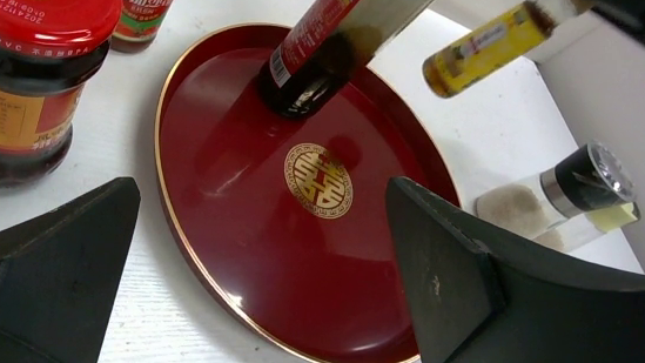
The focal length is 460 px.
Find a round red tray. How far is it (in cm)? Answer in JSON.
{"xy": [274, 200], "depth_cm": 35.3}
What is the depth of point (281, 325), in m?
0.301
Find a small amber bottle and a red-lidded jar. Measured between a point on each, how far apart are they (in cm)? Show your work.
Small amber bottle: at (490, 47), depth: about 36.8 cm
Red-lidded jar: at (28, 4), depth: about 17.1 cm
Offset across the image: about 26.8 cm
Depth offset = 36.8 - 17.1 = 19.7 cm
Straight-line distance = sqrt(offset across the image^2 + depth offset^2) = sqrt(26.8^2 + 19.7^2) = 33.3 cm
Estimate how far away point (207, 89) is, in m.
0.375
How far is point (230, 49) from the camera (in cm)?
40.8
